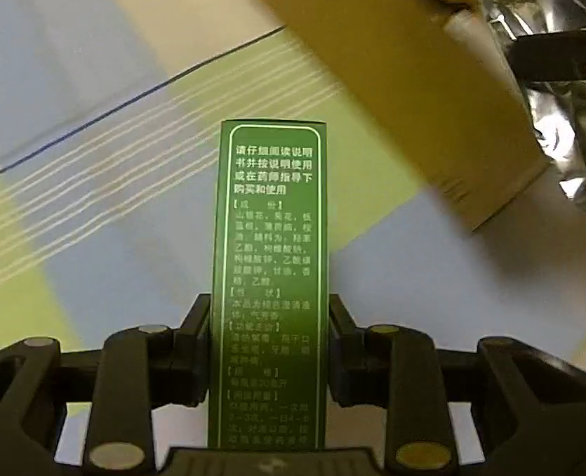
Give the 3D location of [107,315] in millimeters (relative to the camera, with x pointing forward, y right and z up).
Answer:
(301, -111, -48)

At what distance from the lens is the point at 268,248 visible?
0.137 m

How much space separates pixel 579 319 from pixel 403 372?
0.321 meters

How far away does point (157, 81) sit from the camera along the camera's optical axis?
14.22 inches

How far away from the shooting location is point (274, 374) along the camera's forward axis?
13.0 cm

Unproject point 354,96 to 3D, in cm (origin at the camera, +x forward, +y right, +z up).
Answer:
(35.5, 4.3, 9.8)

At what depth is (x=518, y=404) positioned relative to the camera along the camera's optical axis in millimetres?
75

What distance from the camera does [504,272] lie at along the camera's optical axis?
34.9 cm

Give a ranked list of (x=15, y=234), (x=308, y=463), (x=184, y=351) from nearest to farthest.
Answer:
(x=308, y=463) → (x=184, y=351) → (x=15, y=234)

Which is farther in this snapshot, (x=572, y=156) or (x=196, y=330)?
(x=572, y=156)

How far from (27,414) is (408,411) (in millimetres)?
59

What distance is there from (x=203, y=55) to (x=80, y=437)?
279mm

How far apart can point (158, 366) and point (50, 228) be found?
0.805 feet

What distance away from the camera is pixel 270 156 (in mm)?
142

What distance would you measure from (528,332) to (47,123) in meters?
0.367

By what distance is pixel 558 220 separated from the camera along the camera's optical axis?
37.1cm

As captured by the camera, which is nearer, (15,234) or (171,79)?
(15,234)

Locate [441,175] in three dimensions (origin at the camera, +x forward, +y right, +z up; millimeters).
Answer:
(323, 95, 39)

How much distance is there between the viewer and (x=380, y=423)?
298 millimetres

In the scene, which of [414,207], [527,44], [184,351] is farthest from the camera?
[414,207]

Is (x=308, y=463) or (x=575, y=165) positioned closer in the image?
(x=308, y=463)

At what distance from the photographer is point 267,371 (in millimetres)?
131

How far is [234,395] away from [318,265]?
0.040 meters
